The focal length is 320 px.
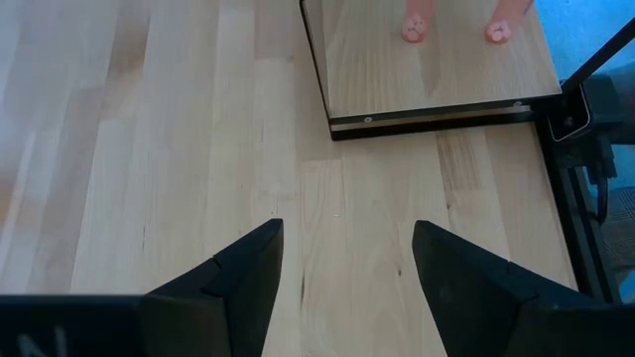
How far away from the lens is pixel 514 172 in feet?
0.975

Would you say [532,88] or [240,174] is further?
[240,174]

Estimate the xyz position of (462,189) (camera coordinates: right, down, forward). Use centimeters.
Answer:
(13.3, 0.8, 29.8)

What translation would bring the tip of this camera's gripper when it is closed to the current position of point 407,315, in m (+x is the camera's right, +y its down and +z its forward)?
(0.064, 0.096, 0.164)

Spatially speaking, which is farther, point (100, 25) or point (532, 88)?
point (100, 25)

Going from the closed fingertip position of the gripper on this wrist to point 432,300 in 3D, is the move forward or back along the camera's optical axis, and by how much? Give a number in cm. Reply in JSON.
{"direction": "back", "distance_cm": 1.7}

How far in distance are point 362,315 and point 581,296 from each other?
0.238m

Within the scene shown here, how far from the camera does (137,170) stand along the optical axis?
350mm

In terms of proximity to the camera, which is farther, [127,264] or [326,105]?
[127,264]

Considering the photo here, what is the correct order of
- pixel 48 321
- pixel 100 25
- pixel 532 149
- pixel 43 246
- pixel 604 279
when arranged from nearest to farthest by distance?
pixel 48 321 < pixel 604 279 < pixel 532 149 < pixel 43 246 < pixel 100 25

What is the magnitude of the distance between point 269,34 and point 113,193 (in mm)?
252

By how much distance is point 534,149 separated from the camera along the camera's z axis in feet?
0.988

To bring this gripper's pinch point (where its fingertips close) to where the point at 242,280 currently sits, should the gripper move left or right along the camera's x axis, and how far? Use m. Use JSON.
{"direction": "left", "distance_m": 0.026}

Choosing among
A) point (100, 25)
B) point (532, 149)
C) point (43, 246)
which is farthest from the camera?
point (100, 25)

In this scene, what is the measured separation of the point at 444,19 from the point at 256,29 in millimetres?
213

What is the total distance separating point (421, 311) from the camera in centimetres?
27.3

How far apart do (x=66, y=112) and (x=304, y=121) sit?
294mm

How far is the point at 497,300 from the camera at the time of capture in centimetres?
6.4

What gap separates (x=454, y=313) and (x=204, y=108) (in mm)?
345

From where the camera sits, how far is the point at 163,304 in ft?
0.130

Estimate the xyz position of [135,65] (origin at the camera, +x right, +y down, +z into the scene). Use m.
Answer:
(-0.228, -0.143, 0.392)

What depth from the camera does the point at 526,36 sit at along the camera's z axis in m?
0.284

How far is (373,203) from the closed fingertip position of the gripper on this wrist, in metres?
0.200

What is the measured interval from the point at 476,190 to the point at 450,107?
0.269 feet

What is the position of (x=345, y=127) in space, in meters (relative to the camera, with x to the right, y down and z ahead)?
(0.024, -0.052, 0.305)

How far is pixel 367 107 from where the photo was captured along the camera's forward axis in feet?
0.935

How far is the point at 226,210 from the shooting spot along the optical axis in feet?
1.058
